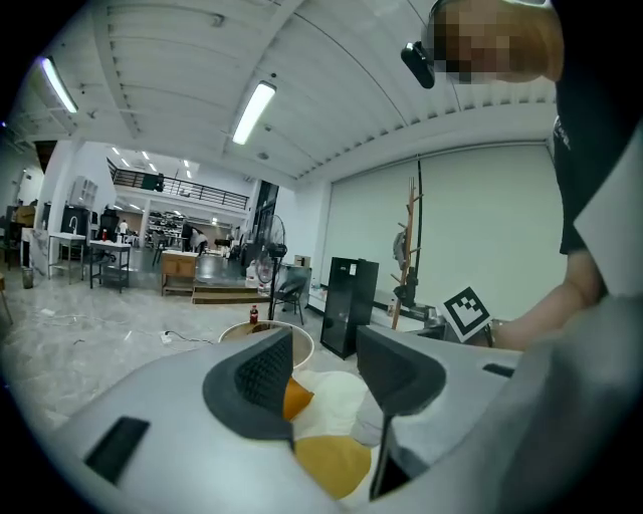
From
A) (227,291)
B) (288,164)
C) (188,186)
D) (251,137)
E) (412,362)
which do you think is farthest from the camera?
(188,186)

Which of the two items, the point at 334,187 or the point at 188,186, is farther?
the point at 188,186

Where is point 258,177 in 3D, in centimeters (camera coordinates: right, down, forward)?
(-146.1, -170.4, 302.5)

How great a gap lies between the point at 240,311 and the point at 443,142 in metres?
3.68

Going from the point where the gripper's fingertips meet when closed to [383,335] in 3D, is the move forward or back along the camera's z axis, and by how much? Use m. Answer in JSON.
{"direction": "back", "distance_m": 0.027}

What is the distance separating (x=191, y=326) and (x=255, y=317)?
1.15m

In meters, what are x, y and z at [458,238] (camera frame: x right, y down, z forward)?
(1.458, -0.162, 1.326)

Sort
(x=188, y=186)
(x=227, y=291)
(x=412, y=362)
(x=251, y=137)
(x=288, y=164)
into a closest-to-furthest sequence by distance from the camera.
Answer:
(x=412, y=362) < (x=251, y=137) < (x=227, y=291) < (x=288, y=164) < (x=188, y=186)

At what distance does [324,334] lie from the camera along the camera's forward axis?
1.60m

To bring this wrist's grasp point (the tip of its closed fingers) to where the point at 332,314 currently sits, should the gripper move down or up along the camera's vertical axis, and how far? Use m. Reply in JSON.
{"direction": "down", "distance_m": 0.608}

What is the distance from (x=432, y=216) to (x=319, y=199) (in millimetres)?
2017

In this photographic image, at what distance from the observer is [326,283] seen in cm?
280.3

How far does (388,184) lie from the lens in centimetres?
204.6

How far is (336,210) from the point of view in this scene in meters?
2.83

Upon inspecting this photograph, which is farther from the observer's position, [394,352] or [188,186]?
[188,186]

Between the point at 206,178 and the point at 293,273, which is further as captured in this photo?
the point at 206,178

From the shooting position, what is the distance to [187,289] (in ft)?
6.89

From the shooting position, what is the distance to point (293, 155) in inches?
101.57

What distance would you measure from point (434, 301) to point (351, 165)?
7.705ft

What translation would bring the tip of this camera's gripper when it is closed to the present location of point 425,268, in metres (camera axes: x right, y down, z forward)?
(1.178, 0.126, 1.473)

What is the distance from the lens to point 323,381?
713 millimetres

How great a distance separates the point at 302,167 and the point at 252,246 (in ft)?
7.12

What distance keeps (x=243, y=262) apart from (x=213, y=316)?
1937mm

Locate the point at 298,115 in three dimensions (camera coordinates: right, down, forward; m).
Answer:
(-0.343, -1.866, 1.622)

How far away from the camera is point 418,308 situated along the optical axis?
1.59 meters

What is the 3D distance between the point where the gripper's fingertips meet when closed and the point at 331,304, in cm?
156.4

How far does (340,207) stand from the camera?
2.75 m
